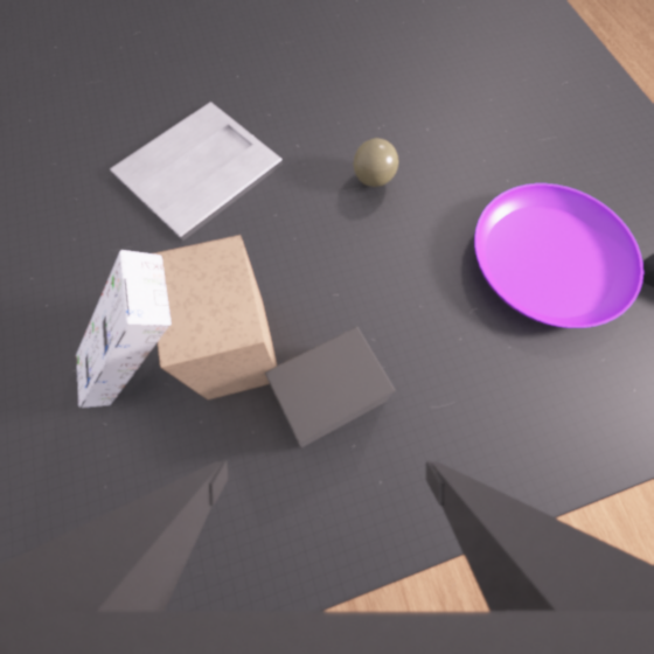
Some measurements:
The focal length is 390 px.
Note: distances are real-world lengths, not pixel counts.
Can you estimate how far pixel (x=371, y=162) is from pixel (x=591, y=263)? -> Roughly 8.8 in
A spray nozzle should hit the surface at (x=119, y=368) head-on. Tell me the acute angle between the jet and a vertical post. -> Roughly 90°
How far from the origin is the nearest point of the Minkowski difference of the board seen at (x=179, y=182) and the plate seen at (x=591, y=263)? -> Roughly 8.0 in
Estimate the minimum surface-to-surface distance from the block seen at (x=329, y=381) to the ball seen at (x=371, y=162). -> Roughly 6.2 in
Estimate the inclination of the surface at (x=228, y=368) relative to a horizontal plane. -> Roughly 90°
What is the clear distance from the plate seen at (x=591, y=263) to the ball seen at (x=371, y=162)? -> Roughly 3.6 in
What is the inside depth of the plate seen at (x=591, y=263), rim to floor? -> Roughly 0.6 in
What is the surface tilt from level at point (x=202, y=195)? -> Roughly 0°
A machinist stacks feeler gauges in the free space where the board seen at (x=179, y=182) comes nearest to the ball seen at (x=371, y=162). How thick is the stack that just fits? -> Roughly 2.9 in
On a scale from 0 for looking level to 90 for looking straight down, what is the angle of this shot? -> Roughly 69°
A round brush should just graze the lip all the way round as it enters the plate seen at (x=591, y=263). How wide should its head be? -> Roughly 5.7 in
